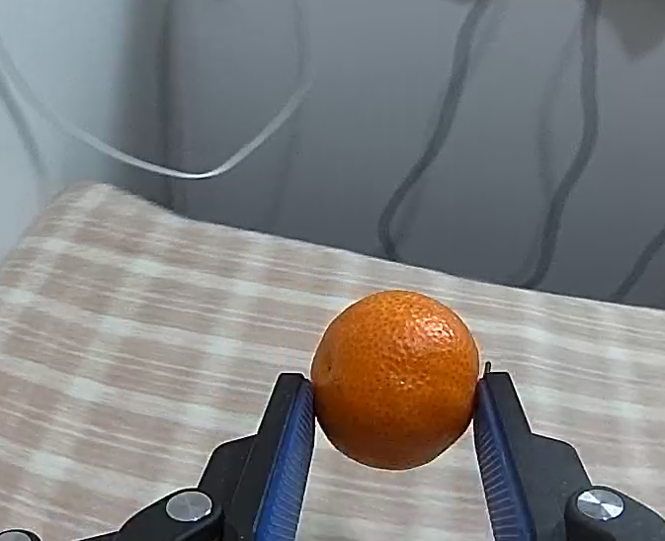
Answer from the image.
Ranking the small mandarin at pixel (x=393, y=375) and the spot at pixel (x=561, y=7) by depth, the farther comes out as the spot at pixel (x=561, y=7).
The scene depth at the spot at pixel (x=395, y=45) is seventeen inches.
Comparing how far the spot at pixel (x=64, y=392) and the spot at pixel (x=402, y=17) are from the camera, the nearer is the spot at pixel (x=64, y=392).
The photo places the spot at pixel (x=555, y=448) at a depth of four inches.
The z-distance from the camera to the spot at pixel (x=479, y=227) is twenty-one inches.
